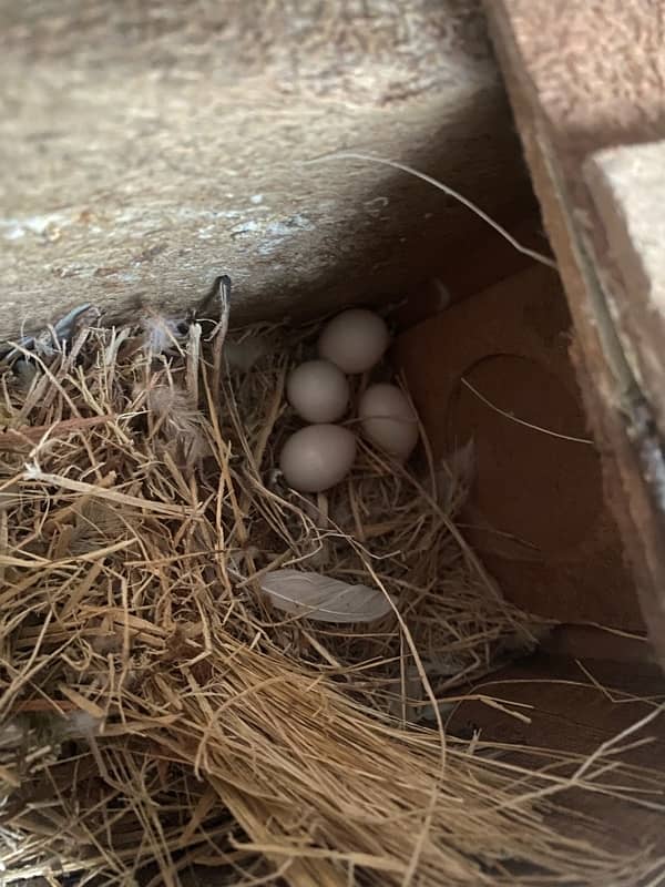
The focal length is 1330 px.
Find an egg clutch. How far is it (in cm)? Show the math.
Pixel: (333, 406)
Opposite edges: (319, 490), (368, 311)
Span in the image = √((368 - 319)² + (490 - 311)²) = 186 px
True span ≈ 5.2 cm
Depth = focal length · true span / span in the image = 1330 · 5.2 / 186 = 37.2 cm
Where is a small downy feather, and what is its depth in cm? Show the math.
Pixel: (324, 597)
Opposite edges: (261, 584), (391, 609)
Span in the image = √((391 - 261)² + (609 - 584)²) = 132 px
True span ≈ 3.5 cm
Depth = focal length · true span / span in the image = 1330 · 3.5 / 132 = 35.3 cm
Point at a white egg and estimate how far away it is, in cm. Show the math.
Pixel: (317, 457)
Opposite edges: (284, 476), (355, 436)
Span in the image = √((355 - 284)² + (476 - 436)²) = 81 px
True span ≈ 2.2 cm
Depth = focal length · true span / span in the image = 1330 · 2.2 / 81 = 36.1 cm
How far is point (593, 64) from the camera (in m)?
0.26
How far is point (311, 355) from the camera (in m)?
0.38
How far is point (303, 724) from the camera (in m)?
0.30
